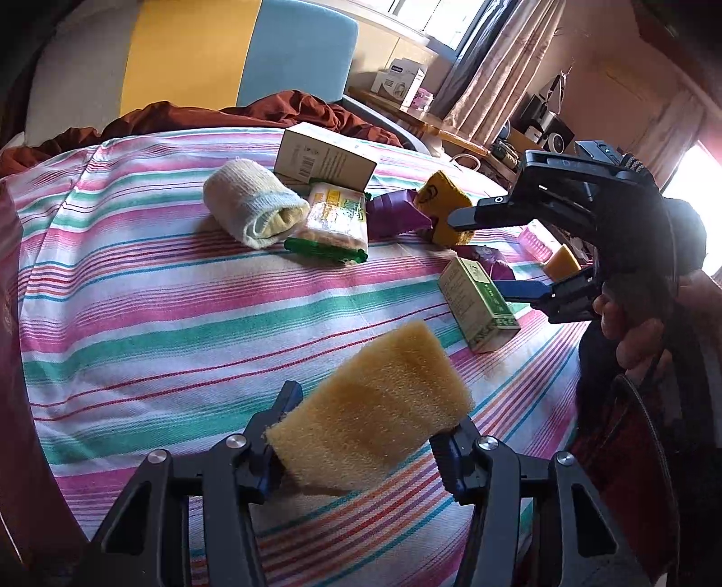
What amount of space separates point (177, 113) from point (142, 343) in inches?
14.27

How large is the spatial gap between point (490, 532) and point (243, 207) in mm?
179

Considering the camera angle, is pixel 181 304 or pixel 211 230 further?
pixel 211 230

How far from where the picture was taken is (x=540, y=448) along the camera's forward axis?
0.502ft

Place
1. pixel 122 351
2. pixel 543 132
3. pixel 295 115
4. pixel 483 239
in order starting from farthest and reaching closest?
1. pixel 543 132
2. pixel 295 115
3. pixel 483 239
4. pixel 122 351

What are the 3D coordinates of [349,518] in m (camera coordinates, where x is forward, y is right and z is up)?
(0.095, -0.004, -0.086)

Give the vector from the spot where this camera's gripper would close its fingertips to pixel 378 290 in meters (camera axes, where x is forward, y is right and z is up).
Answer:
(0.064, 0.014, 0.053)

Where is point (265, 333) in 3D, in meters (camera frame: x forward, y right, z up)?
(0.139, -0.049, -0.009)

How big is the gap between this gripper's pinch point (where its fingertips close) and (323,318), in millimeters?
49

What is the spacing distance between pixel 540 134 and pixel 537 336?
2364 millimetres

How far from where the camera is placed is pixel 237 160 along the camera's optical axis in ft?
0.522

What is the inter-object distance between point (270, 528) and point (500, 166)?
1.901m

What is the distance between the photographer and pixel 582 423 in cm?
18.2

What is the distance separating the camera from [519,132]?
156.3 cm

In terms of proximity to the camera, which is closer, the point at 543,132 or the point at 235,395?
the point at 235,395

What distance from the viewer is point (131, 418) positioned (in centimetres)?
8.3

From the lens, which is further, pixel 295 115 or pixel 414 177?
pixel 295 115

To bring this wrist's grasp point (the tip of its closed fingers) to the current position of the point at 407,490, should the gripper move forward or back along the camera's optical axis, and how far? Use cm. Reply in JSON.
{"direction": "back", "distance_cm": 2.0}

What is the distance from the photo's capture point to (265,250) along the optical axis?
0.579ft

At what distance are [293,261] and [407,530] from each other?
0.172m

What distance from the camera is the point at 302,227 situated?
18.0cm

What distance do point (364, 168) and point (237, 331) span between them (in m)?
0.193

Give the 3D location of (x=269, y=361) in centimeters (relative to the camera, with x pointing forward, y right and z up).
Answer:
(13.0, -4.4, -2.2)

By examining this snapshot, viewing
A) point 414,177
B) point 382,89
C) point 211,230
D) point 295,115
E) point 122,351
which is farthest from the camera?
point 382,89

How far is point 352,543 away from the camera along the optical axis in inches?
3.46

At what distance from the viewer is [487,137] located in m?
1.317

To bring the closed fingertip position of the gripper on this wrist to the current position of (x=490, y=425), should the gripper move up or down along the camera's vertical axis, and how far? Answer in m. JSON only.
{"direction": "down", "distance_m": 0.034}
